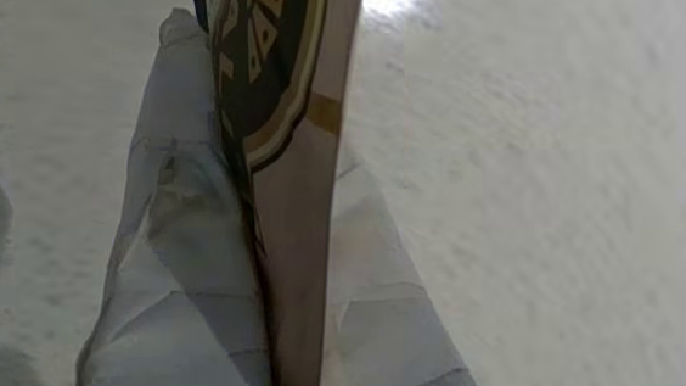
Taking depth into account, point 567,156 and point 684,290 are 2.6 inches apart.
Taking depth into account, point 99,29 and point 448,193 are 5.4 inches apart.
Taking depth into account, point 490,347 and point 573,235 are 2.0 inches apart.
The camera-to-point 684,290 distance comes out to 12.8 inches.
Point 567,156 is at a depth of 12.1 inches.
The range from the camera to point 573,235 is 12.2 inches.
